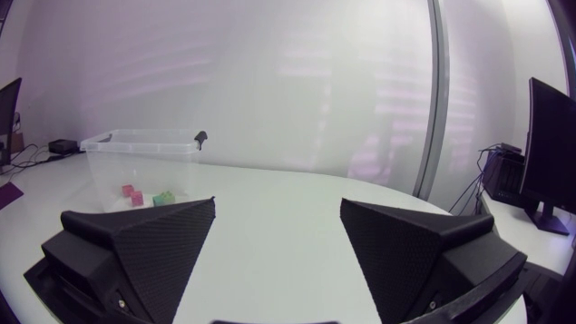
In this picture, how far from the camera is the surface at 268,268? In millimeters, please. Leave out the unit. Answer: 313
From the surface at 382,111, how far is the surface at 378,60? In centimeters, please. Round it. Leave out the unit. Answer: 22
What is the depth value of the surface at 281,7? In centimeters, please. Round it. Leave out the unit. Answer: 64
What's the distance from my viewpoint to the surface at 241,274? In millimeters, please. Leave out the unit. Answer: 290
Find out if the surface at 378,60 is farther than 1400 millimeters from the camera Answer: no
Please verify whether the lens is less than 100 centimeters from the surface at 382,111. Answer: yes
